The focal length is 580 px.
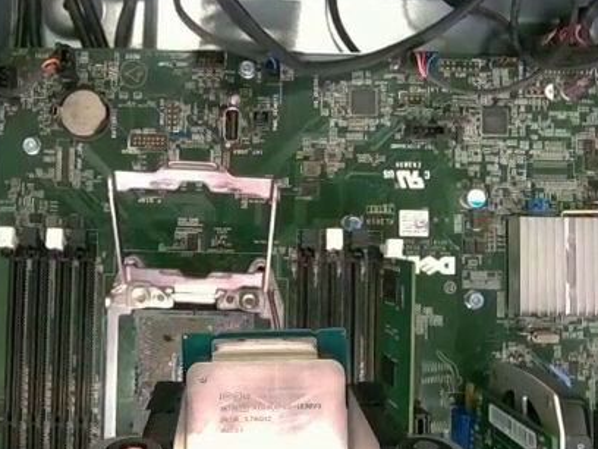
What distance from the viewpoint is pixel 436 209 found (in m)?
0.262

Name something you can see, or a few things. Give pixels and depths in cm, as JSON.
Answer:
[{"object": "cpu cover", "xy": [191, 181], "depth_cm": 25.0}, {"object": "finned silver heatsink", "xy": [569, 263], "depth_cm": 25.6}]

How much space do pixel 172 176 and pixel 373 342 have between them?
11.1 centimetres

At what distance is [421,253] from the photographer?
0.857 feet

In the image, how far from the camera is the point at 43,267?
240mm

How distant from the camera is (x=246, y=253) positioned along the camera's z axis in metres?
0.253

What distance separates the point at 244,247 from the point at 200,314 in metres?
0.034

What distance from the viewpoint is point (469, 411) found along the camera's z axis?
25.3cm

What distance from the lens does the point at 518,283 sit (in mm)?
257

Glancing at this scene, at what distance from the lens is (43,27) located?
0.258 meters

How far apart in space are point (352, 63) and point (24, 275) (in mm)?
167

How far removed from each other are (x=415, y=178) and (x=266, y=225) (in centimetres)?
6.9

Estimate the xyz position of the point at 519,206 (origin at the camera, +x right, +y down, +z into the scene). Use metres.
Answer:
(0.096, -0.008, 0.265)

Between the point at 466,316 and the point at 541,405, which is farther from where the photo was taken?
the point at 466,316

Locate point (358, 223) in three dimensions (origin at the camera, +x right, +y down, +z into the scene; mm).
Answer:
(24, -1, 250)

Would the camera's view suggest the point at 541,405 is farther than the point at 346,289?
No

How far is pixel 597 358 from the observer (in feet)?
0.883
